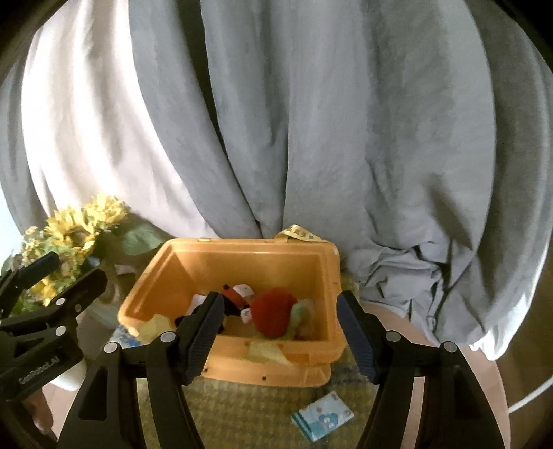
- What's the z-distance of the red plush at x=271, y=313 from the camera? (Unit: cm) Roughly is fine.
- ~27cm
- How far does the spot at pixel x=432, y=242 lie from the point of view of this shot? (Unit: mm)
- ~314mm
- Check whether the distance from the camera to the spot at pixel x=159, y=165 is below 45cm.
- yes
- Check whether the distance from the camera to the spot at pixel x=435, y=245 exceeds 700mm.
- no
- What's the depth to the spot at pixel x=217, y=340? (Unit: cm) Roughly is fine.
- ~20cm
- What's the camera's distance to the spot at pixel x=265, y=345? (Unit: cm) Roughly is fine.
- ~18cm
